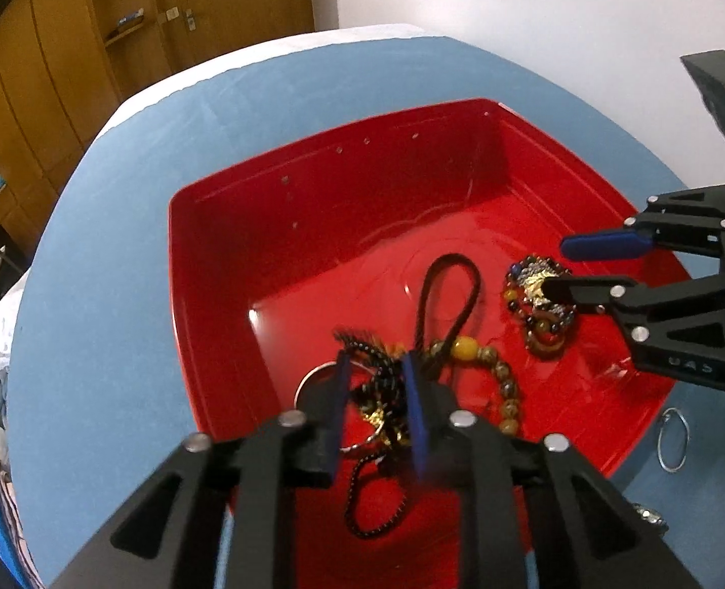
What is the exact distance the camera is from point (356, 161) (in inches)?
7.97

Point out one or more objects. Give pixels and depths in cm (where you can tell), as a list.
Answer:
- amber bead bracelet (507,389)
- metal ring (673,439)
- red tray (325,191): 20.8 cm
- blue tabletop (122,257): 22.6 cm

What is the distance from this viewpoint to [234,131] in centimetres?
32.3

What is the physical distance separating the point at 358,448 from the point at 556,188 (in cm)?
21.6

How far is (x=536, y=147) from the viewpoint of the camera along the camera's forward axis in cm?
18.4

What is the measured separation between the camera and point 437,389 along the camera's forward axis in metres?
0.094

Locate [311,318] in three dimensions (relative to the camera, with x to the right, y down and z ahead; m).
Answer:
(-0.030, 0.014, 0.183)

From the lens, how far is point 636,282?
0.098m

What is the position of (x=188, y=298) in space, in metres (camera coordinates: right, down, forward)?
(-0.084, 0.002, 0.132)

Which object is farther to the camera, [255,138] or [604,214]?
[255,138]

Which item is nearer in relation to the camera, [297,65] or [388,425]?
[388,425]

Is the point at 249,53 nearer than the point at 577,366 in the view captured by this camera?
No

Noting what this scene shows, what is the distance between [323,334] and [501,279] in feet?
0.391

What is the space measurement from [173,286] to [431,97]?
383mm

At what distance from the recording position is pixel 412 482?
0.130 metres

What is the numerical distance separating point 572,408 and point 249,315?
20.4 cm

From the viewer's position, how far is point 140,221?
0.250m

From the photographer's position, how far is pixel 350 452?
0.139 metres
